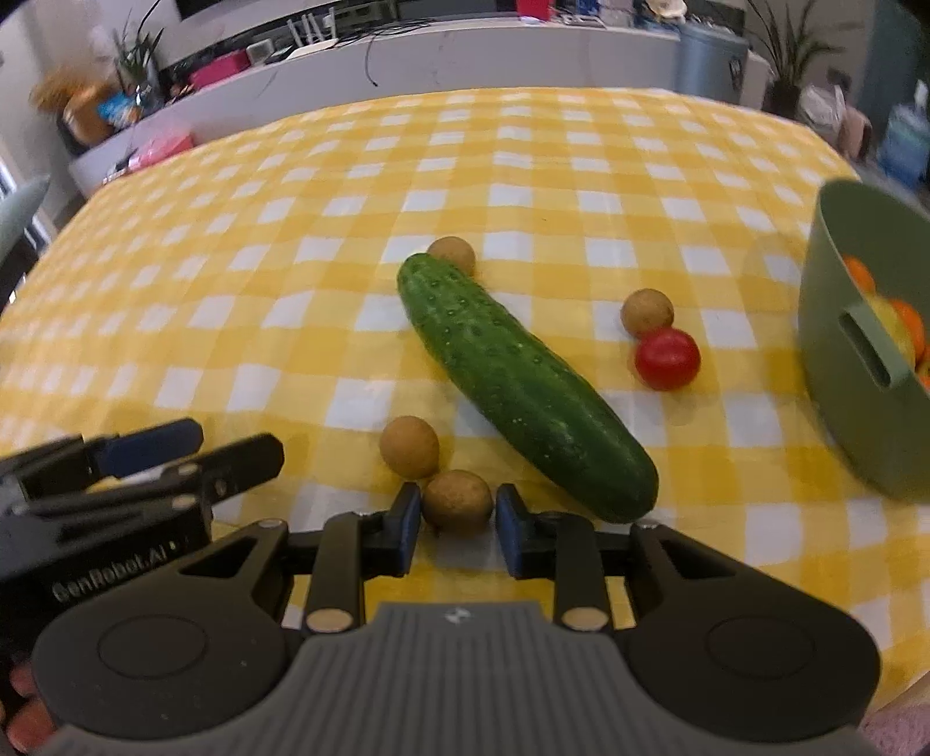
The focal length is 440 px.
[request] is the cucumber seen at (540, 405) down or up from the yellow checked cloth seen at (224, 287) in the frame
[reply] down
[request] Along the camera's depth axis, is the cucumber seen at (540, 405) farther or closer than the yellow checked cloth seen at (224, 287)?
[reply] closer
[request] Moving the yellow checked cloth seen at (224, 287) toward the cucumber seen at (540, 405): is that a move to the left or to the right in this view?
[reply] right
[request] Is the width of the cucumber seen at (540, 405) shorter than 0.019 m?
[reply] no
